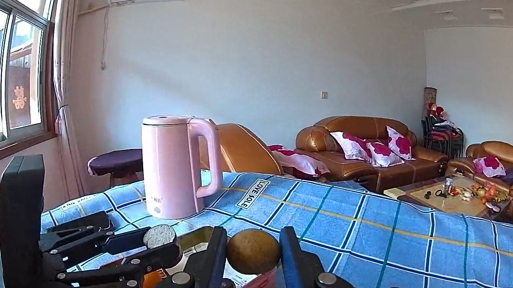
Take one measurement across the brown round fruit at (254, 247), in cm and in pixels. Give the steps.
True size ≈ 2.3 cm
Opposite edges: (254, 228), (254, 274)
Apparent size = 274 - 228 = 46 px
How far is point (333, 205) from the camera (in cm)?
44.7
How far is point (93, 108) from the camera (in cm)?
190.4
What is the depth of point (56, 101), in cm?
149.0
